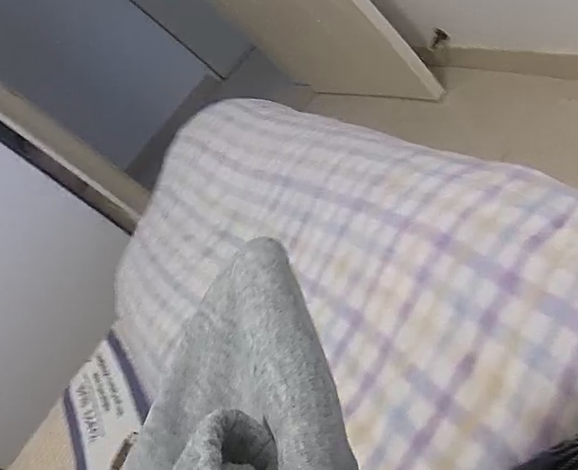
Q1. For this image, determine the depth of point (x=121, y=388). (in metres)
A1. 1.09

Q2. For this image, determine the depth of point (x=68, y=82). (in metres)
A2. 3.21

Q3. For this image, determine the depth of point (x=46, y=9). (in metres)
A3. 3.07

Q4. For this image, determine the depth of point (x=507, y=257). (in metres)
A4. 0.48

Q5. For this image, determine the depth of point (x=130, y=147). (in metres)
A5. 3.46

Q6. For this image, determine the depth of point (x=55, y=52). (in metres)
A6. 3.14

